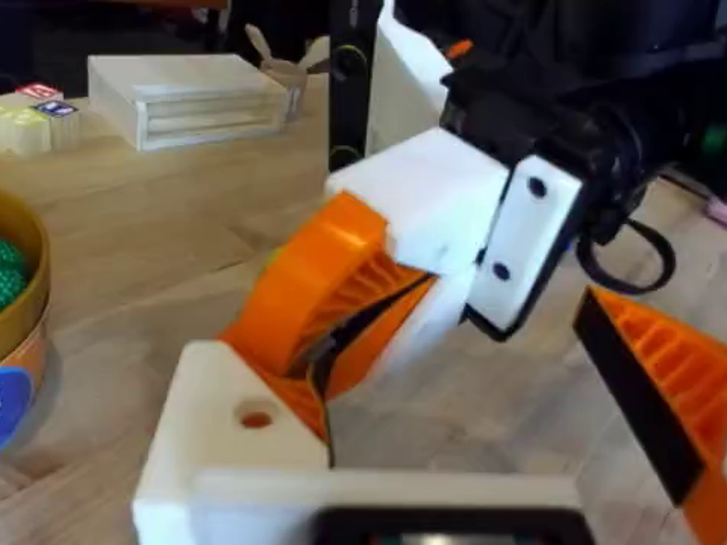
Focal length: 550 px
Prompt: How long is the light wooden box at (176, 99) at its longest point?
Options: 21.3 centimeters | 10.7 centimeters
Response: 21.3 centimeters

